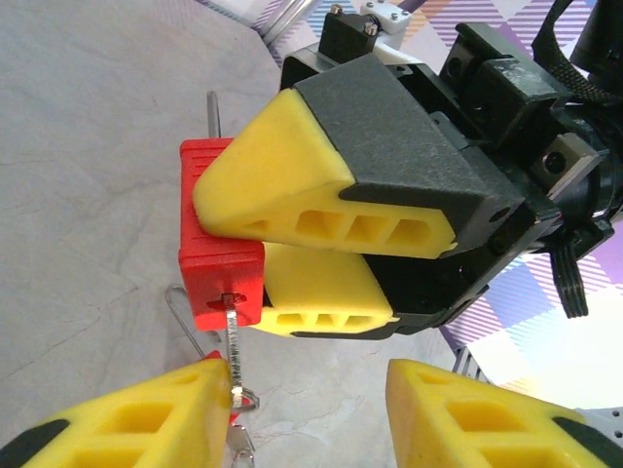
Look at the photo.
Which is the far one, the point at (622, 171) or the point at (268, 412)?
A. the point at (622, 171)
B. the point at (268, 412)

B

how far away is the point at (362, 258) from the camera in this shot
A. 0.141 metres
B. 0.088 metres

A

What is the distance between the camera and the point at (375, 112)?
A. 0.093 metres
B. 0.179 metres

A

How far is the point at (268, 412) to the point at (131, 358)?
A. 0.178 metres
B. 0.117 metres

B

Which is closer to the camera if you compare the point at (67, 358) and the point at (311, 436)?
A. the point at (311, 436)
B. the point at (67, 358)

B

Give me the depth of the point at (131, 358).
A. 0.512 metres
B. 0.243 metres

B

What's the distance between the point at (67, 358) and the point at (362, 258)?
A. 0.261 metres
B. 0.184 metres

B

